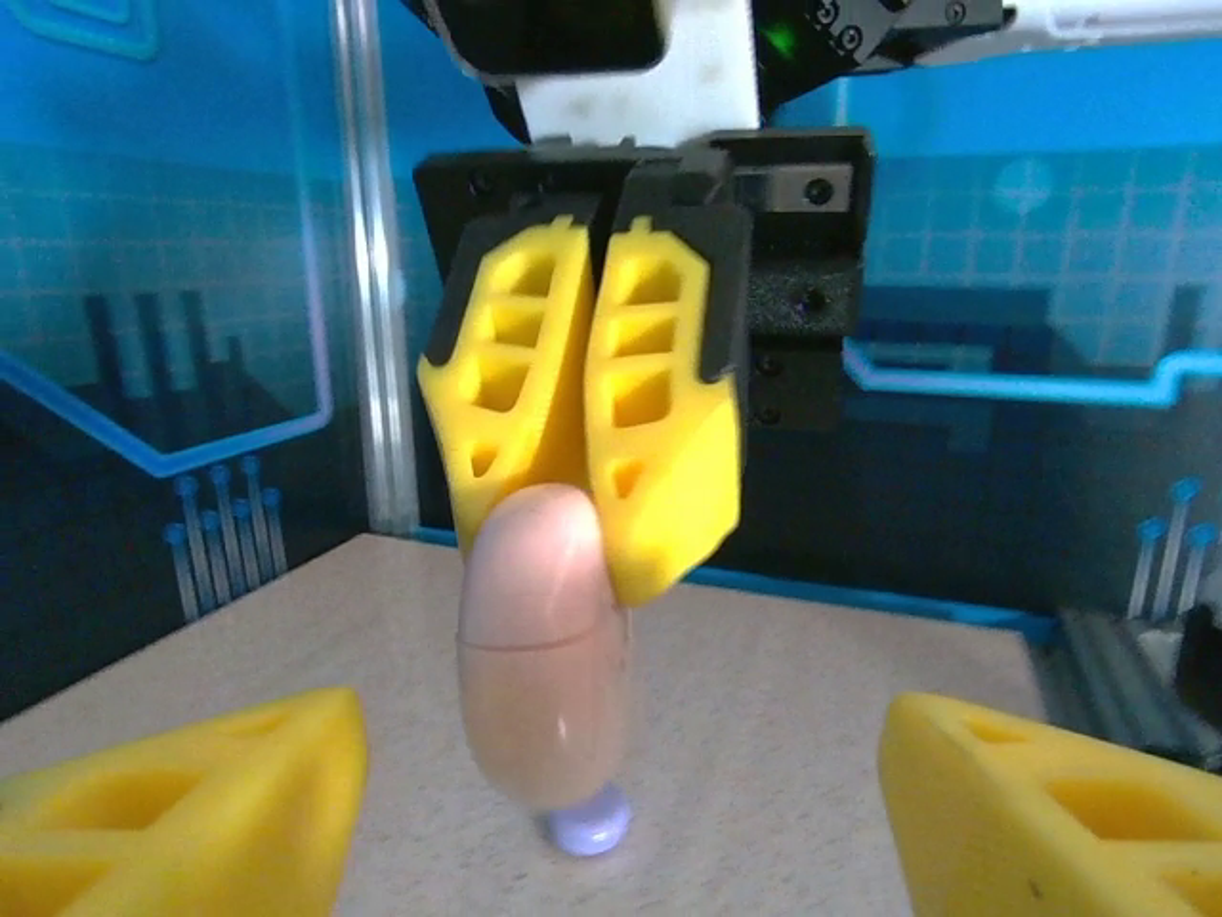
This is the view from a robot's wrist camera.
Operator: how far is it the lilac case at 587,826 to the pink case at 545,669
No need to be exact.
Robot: 355 millimeters
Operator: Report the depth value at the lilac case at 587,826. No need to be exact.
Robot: 408 millimeters
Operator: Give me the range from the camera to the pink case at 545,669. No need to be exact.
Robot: 99 millimeters
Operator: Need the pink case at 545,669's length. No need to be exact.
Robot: 47 millimeters
